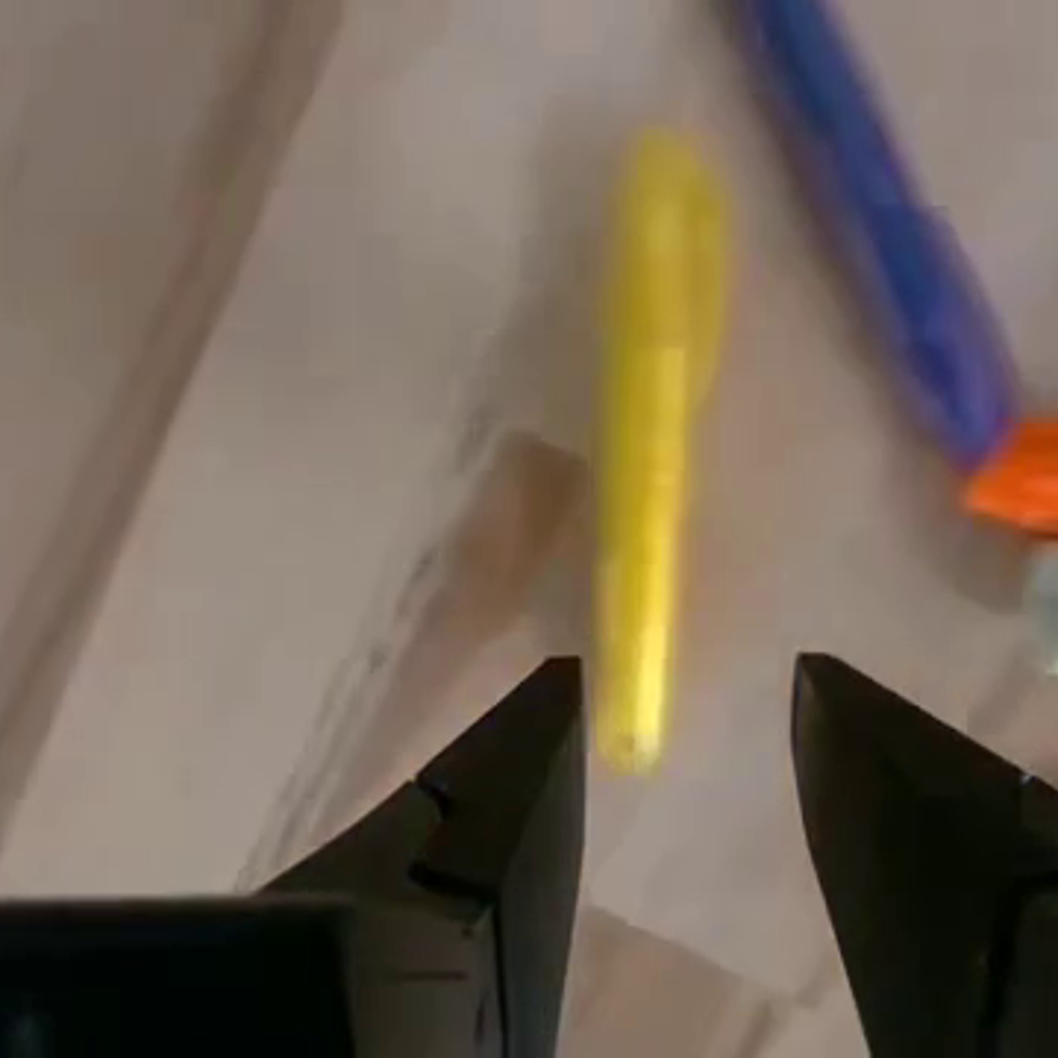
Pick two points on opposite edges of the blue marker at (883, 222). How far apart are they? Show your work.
Real size ~ 1.2 cm
Endpoints: (842, 242), (924, 203)
Size in pixels = sqrt((924 - 842)**2 + (242 - 203)**2) = 91 px
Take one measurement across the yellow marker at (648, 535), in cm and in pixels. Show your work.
Real size ~ 9.2 cm
Endpoints: (631, 771), (679, 138)
Size in pixels = sqrt((679 - 631)**2 + (771 - 138)**2) = 635 px
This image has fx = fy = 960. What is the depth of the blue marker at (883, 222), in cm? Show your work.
Distance = focal length * real size / size in pixels = 960 * 1.2 / 91 = 12.7 cm
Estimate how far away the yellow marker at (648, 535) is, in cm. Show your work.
Distance = focal length * real size / size in pixels = 960 * 9.2 / 635 = 13.9 cm
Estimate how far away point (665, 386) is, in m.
0.13
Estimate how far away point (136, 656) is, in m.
0.15
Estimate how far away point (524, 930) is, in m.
0.07
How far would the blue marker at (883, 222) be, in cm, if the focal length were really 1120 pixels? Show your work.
Distance = focal length * real size / size in pixels = 1120 * 1.2 / 91 = 14.8 cm
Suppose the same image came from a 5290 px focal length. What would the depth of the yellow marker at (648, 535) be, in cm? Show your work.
Distance = focal length * real size / size in pixels = 5290 * 9.2 / 635 = 76.6 cm
